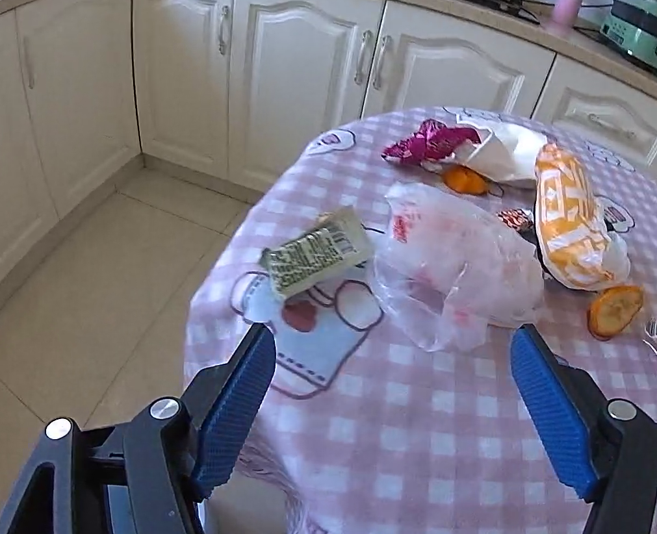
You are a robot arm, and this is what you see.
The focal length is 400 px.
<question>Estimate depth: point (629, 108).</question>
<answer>about 26.7 inches</answer>
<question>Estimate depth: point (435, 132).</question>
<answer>about 12.0 inches</answer>
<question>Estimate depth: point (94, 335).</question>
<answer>about 36.3 inches</answer>
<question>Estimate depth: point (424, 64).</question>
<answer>about 32.1 inches</answer>
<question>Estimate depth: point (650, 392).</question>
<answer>about 7.5 inches</answer>
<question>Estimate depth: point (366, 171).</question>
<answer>about 12.5 inches</answer>
